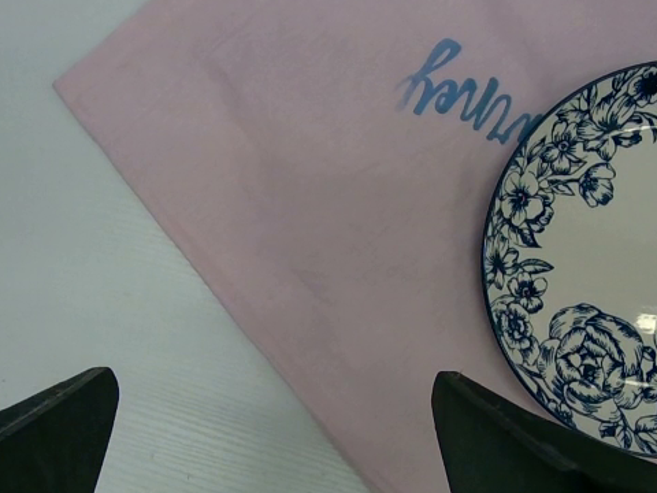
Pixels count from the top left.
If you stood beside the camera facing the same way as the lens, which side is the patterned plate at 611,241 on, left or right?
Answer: right
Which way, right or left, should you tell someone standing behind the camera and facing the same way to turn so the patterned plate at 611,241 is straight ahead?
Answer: right
